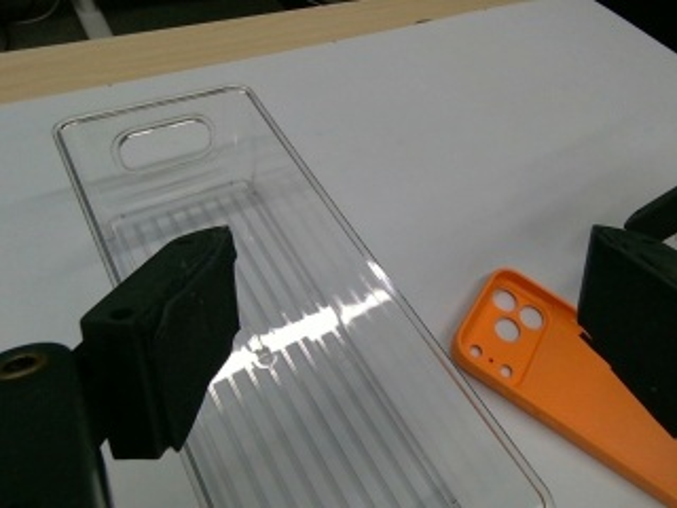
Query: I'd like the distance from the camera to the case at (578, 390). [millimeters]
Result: Roughly 251 millimeters from the viewpoint.
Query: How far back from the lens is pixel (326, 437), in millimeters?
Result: I'd say 225 millimeters.
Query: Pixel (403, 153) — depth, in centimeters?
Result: 35.4 centimeters.
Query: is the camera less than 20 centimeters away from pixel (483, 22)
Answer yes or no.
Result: No.
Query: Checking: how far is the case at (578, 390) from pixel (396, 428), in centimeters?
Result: Roughly 11.0 centimeters in a straight line.
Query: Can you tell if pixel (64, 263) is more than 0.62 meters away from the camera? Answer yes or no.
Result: No.
